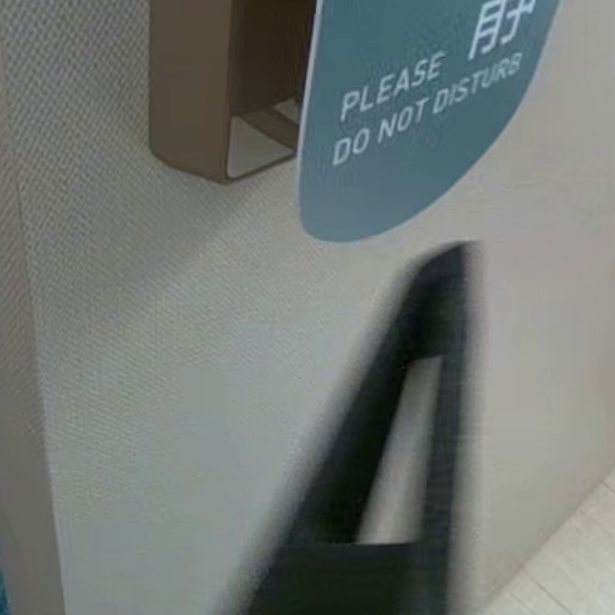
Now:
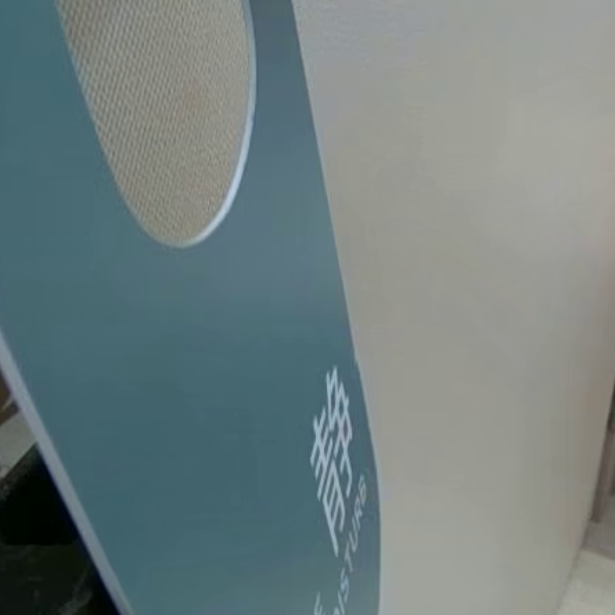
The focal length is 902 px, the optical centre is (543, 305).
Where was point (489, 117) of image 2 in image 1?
out of view
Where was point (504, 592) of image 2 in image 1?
[576, 419]
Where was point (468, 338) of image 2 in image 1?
out of view
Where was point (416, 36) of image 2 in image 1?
out of view
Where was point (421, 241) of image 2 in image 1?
out of view
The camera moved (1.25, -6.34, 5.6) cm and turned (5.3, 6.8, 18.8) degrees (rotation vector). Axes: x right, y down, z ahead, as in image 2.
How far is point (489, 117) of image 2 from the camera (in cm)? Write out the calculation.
Match in image 1: out of view, so can't triangulate
Depth by eye: about 44.9 cm
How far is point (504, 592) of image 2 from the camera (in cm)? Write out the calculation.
Match in image 1: (576, 419)
Lens distortion: small
With the camera's turn undone = (576, 419) rotated by (-5.3, -6.8, -18.8) degrees = (520, 504)
Parallax in y = 504 - 592 = -88 px
Pixels from centre = 504 - 305 = 199 px
Depth = (focal length * move down - pixels from centre * move ahead) / parallax = (902 * (-6.34) - 199 * 5.6) / (-88) = (-5718.68 - 1114.4) / (-88) = -6833.08 / (-88) = 77.6 cm
